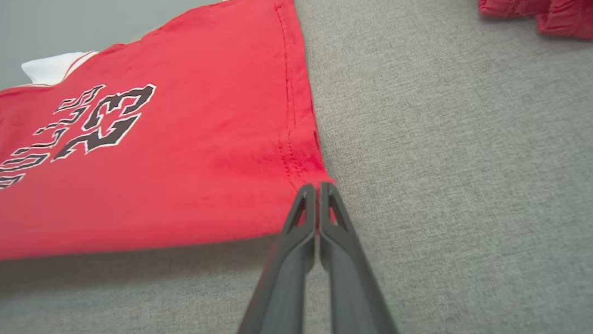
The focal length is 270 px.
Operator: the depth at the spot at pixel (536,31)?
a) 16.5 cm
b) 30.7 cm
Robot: a)
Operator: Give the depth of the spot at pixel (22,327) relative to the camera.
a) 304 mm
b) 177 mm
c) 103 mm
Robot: b)
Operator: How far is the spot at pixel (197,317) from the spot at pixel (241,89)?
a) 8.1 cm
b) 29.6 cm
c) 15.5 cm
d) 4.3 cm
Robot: c)
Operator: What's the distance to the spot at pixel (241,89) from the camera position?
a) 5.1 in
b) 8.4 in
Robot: b)
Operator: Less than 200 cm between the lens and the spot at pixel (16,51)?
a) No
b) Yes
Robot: b)
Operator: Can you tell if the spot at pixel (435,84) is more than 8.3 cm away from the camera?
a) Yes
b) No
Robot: a)
